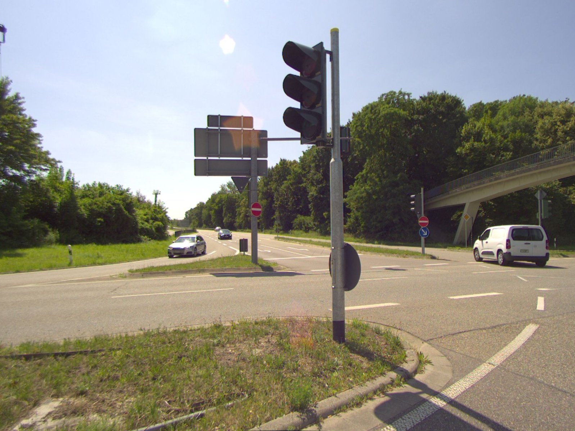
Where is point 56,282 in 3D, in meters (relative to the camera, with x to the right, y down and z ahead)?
(-7.03, 1.95, 10.71)

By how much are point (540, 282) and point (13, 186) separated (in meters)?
29.0

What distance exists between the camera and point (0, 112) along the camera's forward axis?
23656 mm

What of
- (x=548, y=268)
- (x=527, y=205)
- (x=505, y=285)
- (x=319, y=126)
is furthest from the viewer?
(x=527, y=205)

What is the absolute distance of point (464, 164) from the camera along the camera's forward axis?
136ft

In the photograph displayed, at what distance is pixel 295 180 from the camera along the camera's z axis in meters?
78.0

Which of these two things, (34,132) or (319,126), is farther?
(34,132)

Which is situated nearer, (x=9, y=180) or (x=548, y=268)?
(x=548, y=268)

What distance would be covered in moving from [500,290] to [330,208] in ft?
19.9

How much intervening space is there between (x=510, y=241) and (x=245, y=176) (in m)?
11.7

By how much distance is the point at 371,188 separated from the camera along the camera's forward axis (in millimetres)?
43306

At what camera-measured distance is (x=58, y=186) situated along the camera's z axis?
3048 centimetres

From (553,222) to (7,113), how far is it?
48350 mm

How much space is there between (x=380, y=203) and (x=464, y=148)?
11203mm

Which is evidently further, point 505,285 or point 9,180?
point 9,180

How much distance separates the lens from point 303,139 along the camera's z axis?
14.4 feet

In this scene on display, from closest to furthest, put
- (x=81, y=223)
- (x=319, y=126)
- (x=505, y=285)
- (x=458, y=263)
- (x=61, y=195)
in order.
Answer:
1. (x=319, y=126)
2. (x=505, y=285)
3. (x=458, y=263)
4. (x=61, y=195)
5. (x=81, y=223)

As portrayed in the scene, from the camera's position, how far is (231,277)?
1125 cm

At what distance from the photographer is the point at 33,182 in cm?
2592

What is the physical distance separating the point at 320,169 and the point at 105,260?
44.3m

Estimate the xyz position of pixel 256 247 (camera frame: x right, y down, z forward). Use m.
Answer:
(-2.59, 2.58, 29.81)

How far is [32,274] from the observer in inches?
528

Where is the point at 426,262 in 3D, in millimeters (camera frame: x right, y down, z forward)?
(6358, 2087, 16268)
